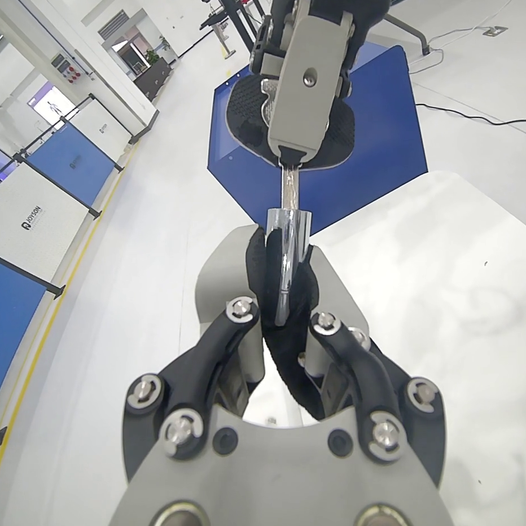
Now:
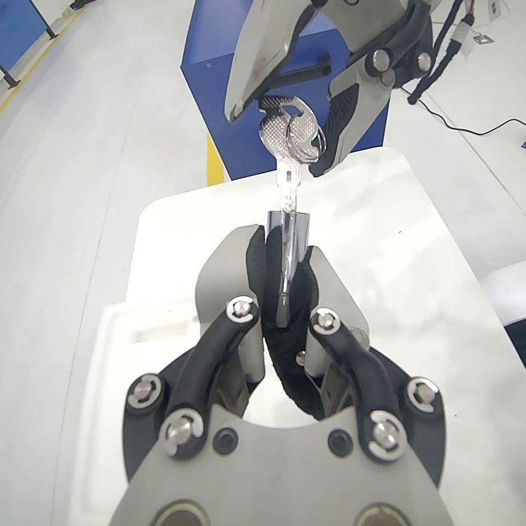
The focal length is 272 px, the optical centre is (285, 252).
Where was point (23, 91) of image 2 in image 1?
[105, 219]
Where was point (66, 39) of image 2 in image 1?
[130, 169]
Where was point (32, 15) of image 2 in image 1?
[101, 158]
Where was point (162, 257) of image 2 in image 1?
hidden
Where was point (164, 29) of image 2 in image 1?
[202, 136]
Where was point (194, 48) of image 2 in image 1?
[217, 147]
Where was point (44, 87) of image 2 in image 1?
[120, 211]
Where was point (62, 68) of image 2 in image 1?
[132, 192]
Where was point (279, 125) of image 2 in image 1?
moved
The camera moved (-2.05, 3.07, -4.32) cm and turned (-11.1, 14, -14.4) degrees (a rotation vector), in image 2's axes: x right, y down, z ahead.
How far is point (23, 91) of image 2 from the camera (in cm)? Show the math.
Match in image 1: (105, 219)
Lens distortion: too large to triangulate
Depth by eye: about 274.8 cm
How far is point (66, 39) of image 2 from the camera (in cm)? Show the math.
Match in image 1: (130, 169)
Lens distortion: too large to triangulate
Depth by eye: about 341.9 cm
